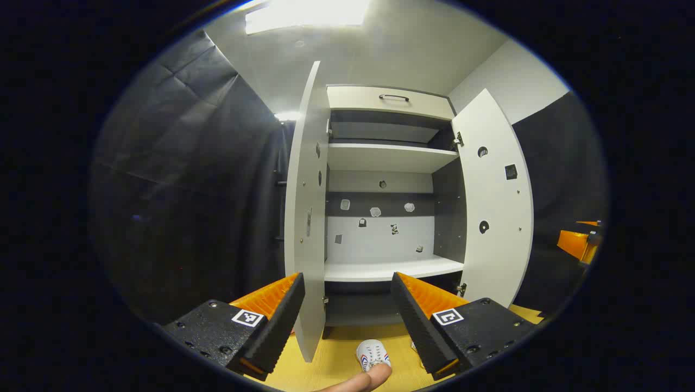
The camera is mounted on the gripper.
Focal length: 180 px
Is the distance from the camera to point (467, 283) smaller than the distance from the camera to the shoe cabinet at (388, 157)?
Yes.
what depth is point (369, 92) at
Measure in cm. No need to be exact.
55 cm.
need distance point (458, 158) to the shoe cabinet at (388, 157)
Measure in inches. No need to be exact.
10 in.
